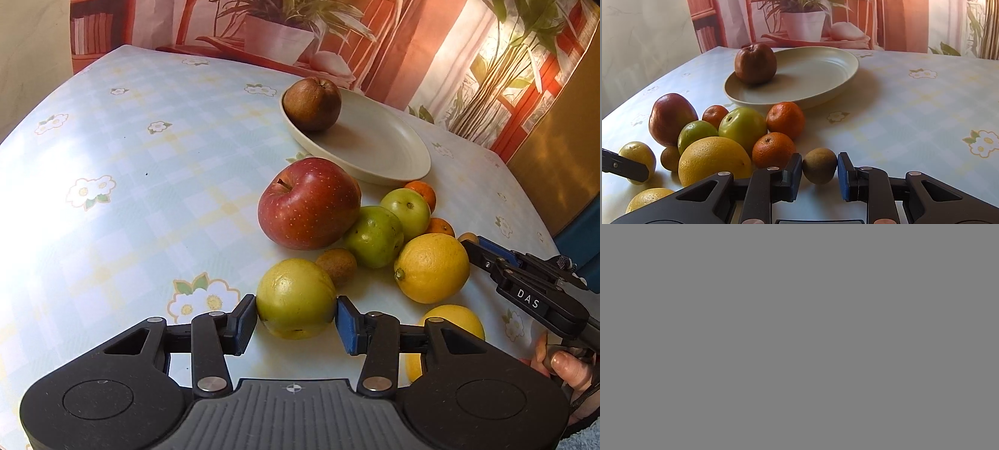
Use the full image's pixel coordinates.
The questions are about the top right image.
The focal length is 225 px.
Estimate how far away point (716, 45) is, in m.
0.752
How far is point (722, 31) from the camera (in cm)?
71.0
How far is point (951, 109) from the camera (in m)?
0.230
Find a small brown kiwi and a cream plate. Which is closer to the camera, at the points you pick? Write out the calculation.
Small brown kiwi: pixel (820, 169), depth ≈ 13.4 cm
Cream plate: pixel (818, 73), depth ≈ 34.1 cm
Compare the depths: 13.4 < 34.1
Closer to the camera: small brown kiwi
